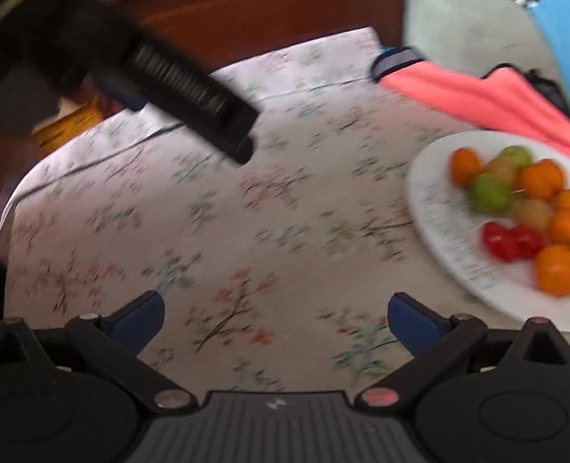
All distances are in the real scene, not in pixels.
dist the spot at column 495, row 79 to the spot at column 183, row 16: 35 cm
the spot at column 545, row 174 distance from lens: 21 cm
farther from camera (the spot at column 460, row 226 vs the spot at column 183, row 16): The spot at column 183, row 16
